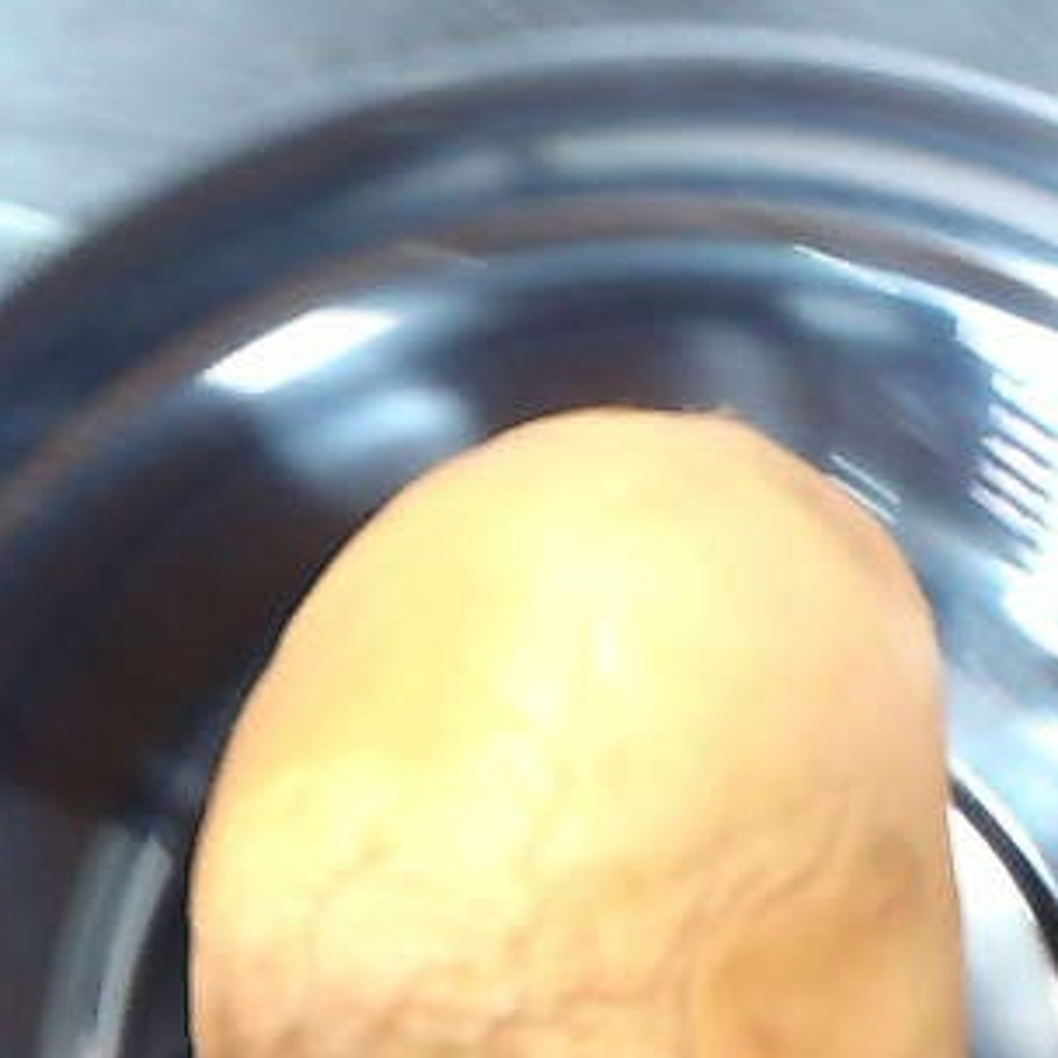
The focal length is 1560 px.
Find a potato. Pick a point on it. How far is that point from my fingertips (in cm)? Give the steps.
Where the fingertips would meet: at (597, 1056), depth ≈ 13.4 cm
Potato: at (582, 1004), depth ≈ 8.4 cm
Ahead = object depth − fingertip depth = 8.4 − 13.4 = -5.0 cm
Right of the fingertips ≈ -0.1 cm
Down from the fingertips ≈ -1.3 cm
Total distance = √(ahead² + right² + down²) = √((-5.0)² + (-0.1)² + (-1.3)²) = 5.2 cm
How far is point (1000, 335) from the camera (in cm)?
20.9
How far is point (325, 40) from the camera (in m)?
0.351
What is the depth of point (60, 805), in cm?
22.3
